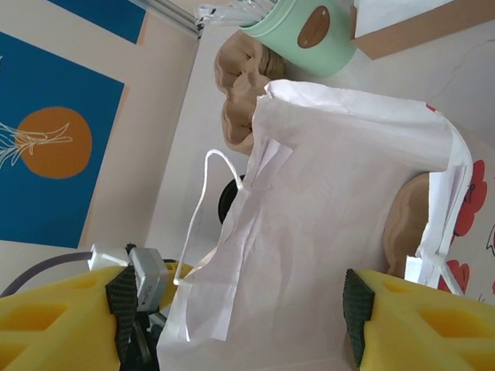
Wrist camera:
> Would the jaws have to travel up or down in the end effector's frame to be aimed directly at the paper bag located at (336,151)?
down
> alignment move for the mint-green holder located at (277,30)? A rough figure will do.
5 centimeters right / 2 centimeters up
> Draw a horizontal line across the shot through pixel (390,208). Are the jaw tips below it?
yes
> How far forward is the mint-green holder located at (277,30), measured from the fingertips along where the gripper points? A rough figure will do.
roughly 41 centimeters
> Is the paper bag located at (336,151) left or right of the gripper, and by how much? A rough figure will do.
8 centimeters right
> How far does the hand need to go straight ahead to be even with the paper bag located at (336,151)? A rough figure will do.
roughly 18 centimeters
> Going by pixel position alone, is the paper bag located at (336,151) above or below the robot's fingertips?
above
